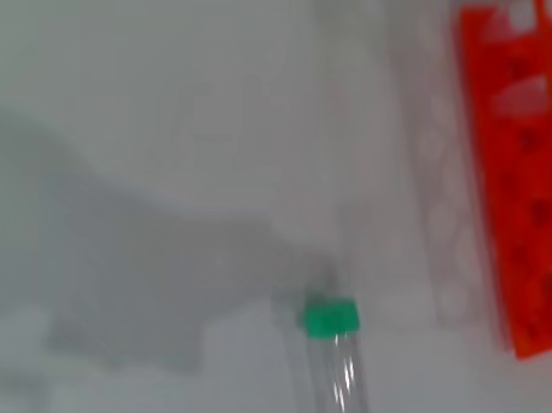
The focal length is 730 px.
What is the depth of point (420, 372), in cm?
32.2
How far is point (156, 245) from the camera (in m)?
0.265
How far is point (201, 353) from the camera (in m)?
0.271
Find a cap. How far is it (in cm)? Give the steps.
Position in the image: (327, 318)
Edges: (302, 317), (358, 317)
Apparent size = 358 - 302 = 56 px
Real size ≈ 2.1 cm
Distance = focal length · real size / apparent size = 730 · 2.1 / 56 = 27.4 cm
